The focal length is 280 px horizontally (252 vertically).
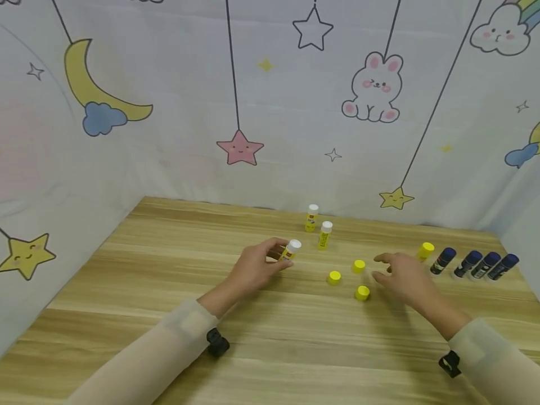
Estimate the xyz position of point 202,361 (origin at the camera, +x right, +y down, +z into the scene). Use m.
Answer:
(-0.108, 0.289, 0.472)

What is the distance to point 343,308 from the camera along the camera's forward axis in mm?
544

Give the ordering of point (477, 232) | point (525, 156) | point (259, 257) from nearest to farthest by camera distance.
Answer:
point (259, 257), point (525, 156), point (477, 232)

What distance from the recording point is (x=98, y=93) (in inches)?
24.50

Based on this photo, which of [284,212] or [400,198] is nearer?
[400,198]

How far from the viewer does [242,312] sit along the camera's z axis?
0.539 m

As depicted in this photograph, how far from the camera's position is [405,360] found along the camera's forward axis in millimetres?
459

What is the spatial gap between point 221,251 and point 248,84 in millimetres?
410

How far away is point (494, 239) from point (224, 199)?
76.1 centimetres

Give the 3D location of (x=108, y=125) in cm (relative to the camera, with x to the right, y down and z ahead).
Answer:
(-34.6, -18.7, 65.9)

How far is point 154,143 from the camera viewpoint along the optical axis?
68.5 cm

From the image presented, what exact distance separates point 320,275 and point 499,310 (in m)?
0.399

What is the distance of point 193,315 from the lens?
1.363 feet

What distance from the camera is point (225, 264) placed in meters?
0.639

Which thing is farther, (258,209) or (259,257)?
(258,209)

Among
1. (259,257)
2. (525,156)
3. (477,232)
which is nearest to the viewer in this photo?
(259,257)

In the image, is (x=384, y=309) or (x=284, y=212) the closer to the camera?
(x=384, y=309)

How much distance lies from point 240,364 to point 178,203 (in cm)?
47.7

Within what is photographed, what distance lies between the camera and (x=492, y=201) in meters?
0.641

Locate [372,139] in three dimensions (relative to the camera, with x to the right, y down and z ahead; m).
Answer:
(0.226, -0.156, 0.584)

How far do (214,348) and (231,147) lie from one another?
1.474 ft

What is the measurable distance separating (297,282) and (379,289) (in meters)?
0.180

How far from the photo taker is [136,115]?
0.654 m
